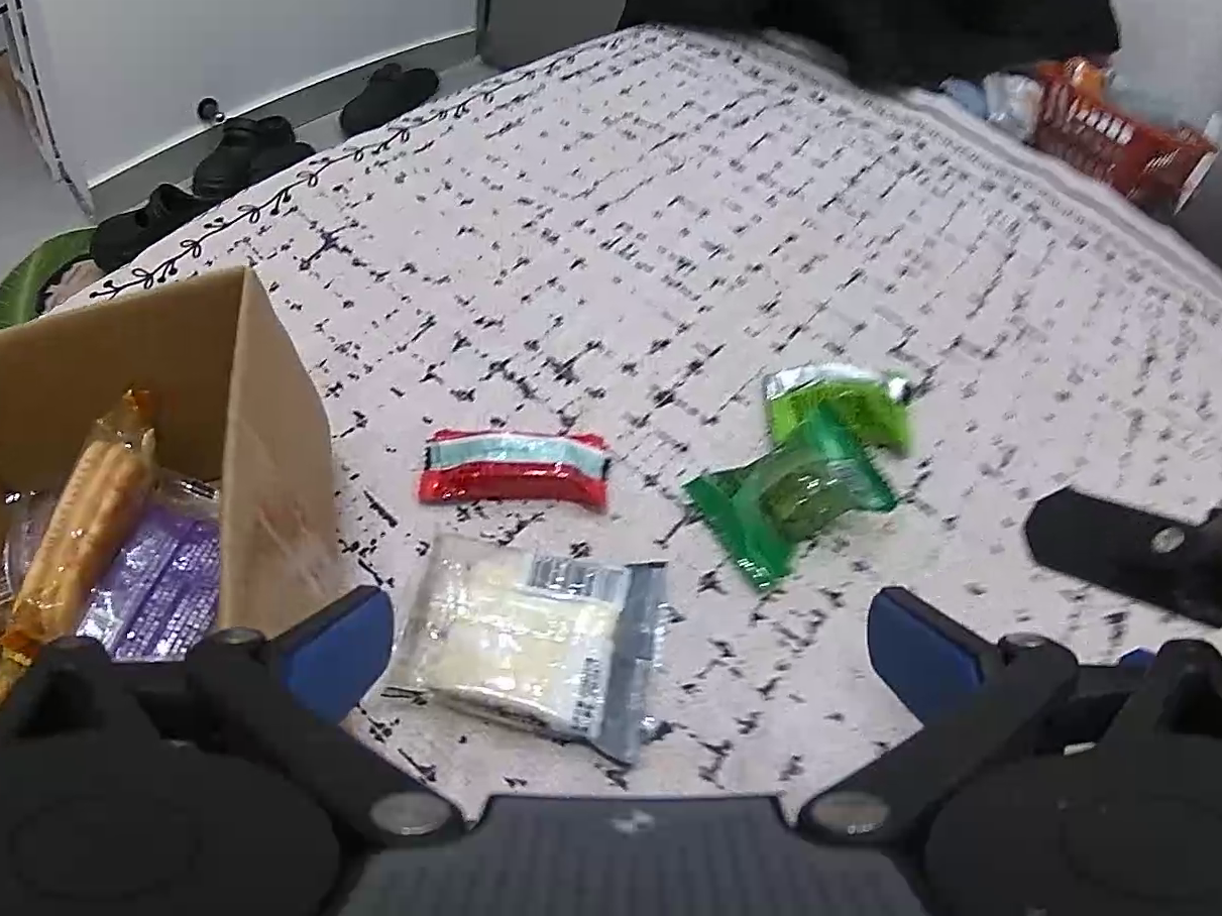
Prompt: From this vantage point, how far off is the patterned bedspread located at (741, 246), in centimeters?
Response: It's roughly 40.1 cm from the lens.

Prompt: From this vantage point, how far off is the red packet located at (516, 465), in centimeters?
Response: It's roughly 28.3 cm from the lens.

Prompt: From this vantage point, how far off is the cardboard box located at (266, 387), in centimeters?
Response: It's roughly 20.1 cm from the lens.

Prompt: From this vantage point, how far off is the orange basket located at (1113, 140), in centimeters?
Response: It's roughly 49.1 cm from the lens.

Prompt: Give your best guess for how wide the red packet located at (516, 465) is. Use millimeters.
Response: My estimate is 27 mm.

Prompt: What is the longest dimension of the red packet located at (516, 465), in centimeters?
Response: Around 7.3 cm, longest side.

